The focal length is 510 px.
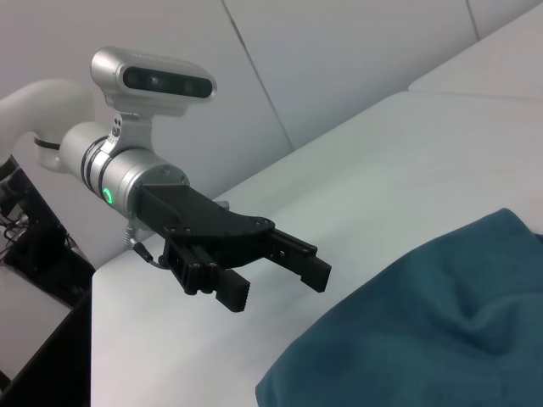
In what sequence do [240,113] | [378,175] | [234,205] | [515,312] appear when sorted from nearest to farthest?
[515,312], [378,175], [234,205], [240,113]

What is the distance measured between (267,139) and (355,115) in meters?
0.168

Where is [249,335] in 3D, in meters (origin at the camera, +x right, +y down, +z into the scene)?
(-0.024, 0.118, 0.469)

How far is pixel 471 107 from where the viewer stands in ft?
2.260

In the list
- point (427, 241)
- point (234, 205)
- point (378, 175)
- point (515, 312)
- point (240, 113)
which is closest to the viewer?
point (515, 312)

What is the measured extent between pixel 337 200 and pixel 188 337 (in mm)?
242

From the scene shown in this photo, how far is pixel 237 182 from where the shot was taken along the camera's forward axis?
93.1cm

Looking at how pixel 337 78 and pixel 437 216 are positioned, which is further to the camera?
pixel 337 78

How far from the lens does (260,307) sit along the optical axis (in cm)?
50.1

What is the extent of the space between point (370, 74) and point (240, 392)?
0.676 meters

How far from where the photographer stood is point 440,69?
34.99 inches

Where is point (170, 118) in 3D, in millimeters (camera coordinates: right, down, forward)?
(-176, -147, 861)

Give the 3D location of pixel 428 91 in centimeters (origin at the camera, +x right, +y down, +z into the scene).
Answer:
(24.1, -18.3, 82.3)

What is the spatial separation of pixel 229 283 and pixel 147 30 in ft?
2.021

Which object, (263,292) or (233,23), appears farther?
(233,23)

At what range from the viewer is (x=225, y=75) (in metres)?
0.866

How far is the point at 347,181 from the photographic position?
0.666m

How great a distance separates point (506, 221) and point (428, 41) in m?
0.610

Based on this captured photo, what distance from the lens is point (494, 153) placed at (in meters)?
0.554

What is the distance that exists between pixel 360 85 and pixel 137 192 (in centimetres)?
61.9

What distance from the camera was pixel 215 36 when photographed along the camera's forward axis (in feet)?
2.754

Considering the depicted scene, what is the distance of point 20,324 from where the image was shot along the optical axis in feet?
5.545

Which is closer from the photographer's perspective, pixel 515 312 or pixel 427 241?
pixel 515 312
